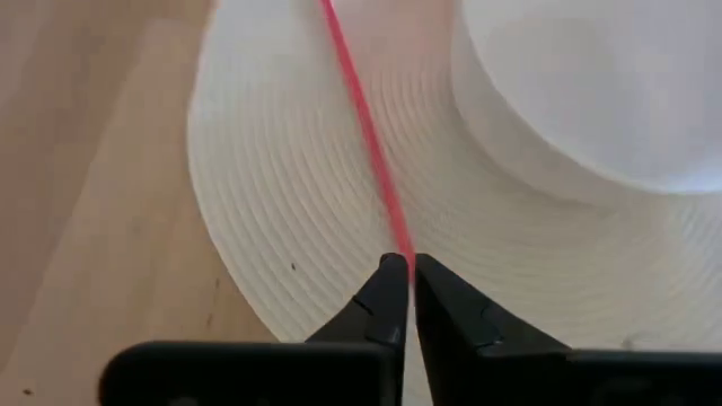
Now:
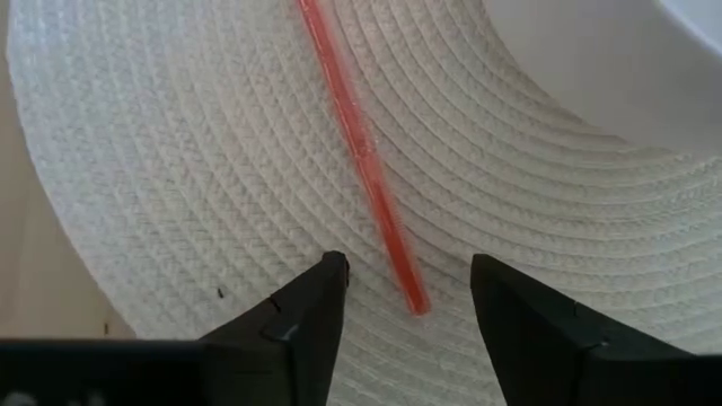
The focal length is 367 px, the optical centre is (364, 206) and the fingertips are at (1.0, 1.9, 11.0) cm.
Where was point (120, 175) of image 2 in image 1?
[240, 190]
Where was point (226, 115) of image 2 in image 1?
[306, 159]
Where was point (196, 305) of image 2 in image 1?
[279, 274]
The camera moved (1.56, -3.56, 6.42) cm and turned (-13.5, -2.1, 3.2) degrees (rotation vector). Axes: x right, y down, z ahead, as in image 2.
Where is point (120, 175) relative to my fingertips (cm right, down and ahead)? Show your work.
In image 1: (240, 190)
Lens distortion: small
Without the rotation = (240, 190) rotated by (13.5, 2.1, -3.2) degrees = (247, 108)
Parallax in x = 247 - 120 = 127 px
Pixels from centre = 247 - 364 = -117 px
Depth = (focal length · move right - pixels from centre · move ahead) / parallax = (367 · 1.56 - (-117) · 6.42) / 127 = (572.52 - (-751.14)) / 127 = 1323.66 / 127 = 10.4 cm
Right of the camera = (x - centre x) · depth / focal length = (120 - 364) · 10.4 / 367 = -6.9 cm
Down from the camera = (y - centre y) · depth / focal length = (175 - 206) · 10.4 / 367 = -0.9 cm
From the fingertips = (right, down, depth) - fingertips = (-6.9, -0.9, 10.4) - (1.0, 1.9, 11.0) = (-7.9, -2.8, -0.6) cm
Between the fingers? no
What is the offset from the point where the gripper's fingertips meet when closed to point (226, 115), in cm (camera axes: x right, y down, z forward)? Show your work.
In image 1: (306, 159)
Lens distortion: small
Without the rotation = (306, 159) rotated by (13.5, 2.1, -3.2) degrees = (312, 70)
Parallax in x = 312 - 226 = 86 px
Pixels from centre = 312 - 364 = -52 px
Depth = (focal length · move right - pixels from centre · move ahead) / parallax = (367 · 1.56 - (-52) · 6.42) / 86 = (572.52 - (-333.84)) / 86 = 906.36 / 86 = 10.5 cm
Right of the camera = (x - centre x) · depth / focal length = (226 - 364) · 10.5 / 367 = -3.9 cm
Down from the camera = (y - centre y) · depth / focal length = (115 - 206) · 10.5 / 367 = -2.6 cm
From the fingertips = (right, down, depth) - fingertips = (-3.9, -2.6, 10.5) - (1.0, 1.9, 11.0) = (-4.9, -4.5, -0.5) cm
Between the fingers? no
